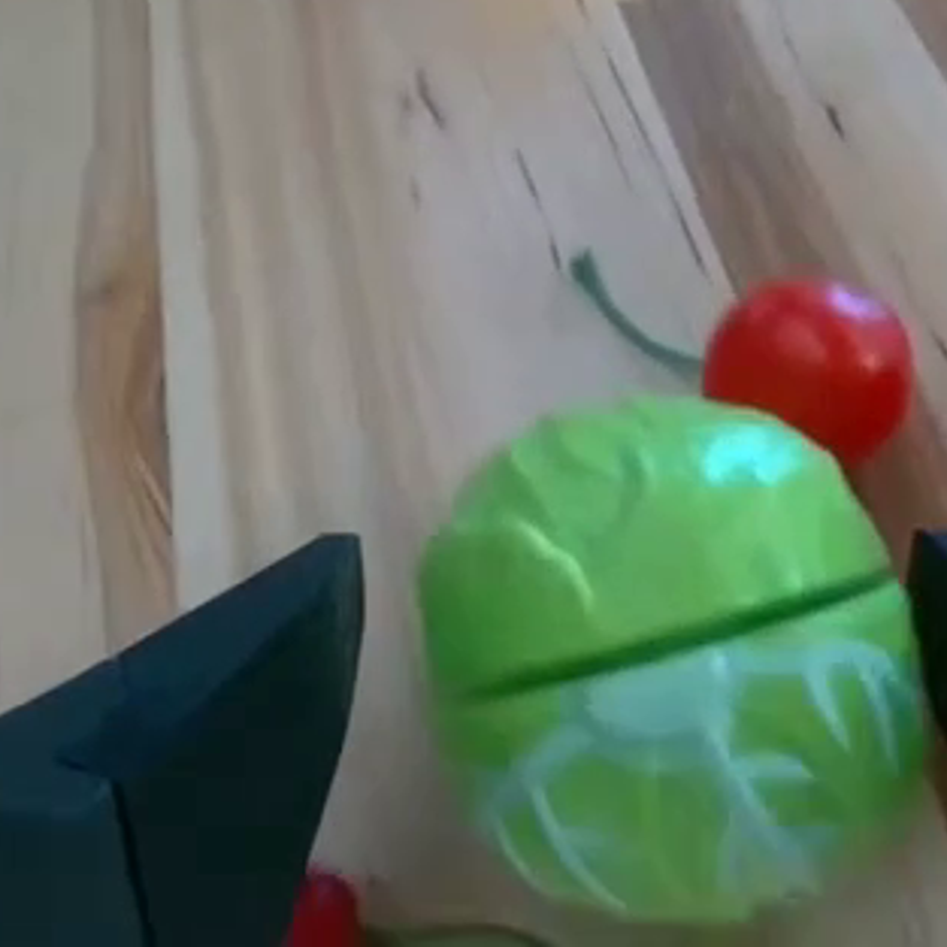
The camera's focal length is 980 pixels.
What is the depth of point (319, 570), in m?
0.094
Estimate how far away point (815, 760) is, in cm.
8.0
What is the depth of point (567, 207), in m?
0.156
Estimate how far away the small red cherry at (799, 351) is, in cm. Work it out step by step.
Physical size ≈ 2.4 cm
Edge pixels: (726, 313), (908, 409)
Apparent size = √((908 - 726)² + (409 - 313)²) = 206 px
Distance from the camera = focal length · physical size / apparent size = 980 · 2.4 / 206 = 11.4 cm
